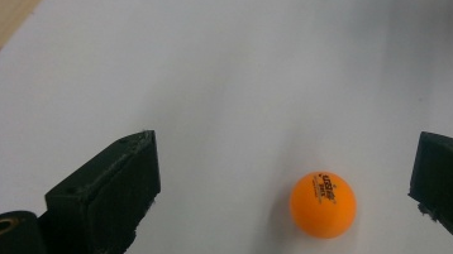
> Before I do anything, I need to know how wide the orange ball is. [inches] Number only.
1.5
